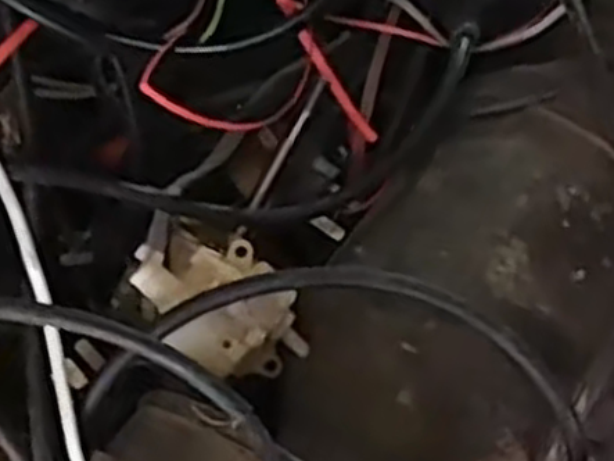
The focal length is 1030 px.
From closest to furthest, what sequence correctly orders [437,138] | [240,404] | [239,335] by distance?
1. [240,404]
2. [239,335]
3. [437,138]

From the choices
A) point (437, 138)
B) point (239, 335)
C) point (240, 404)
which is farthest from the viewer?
point (437, 138)

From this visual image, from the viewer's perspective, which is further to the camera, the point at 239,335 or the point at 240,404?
the point at 239,335

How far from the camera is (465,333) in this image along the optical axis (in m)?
0.391

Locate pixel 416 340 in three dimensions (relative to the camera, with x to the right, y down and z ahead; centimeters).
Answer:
(4.2, 4.2, 39.1)

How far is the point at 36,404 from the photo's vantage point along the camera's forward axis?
405 millimetres

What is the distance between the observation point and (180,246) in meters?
0.448

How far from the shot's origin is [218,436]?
1.168 feet

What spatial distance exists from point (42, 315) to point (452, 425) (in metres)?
0.159

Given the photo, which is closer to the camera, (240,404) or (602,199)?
(240,404)

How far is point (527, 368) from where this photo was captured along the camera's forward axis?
393 millimetres

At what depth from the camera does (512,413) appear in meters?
0.394

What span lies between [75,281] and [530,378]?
26.0 cm

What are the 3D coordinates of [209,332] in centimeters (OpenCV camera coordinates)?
(-3.8, 4.0, 40.5)

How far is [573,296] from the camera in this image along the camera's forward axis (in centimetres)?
41.6

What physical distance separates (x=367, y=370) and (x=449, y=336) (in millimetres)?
34

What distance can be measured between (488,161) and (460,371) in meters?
0.096

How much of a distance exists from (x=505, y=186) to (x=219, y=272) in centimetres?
12.3

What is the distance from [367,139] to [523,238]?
0.343 ft

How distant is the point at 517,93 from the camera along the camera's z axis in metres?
0.452

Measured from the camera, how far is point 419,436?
0.393 m

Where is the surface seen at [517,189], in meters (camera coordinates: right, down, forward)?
(0.087, -0.017, 0.423)
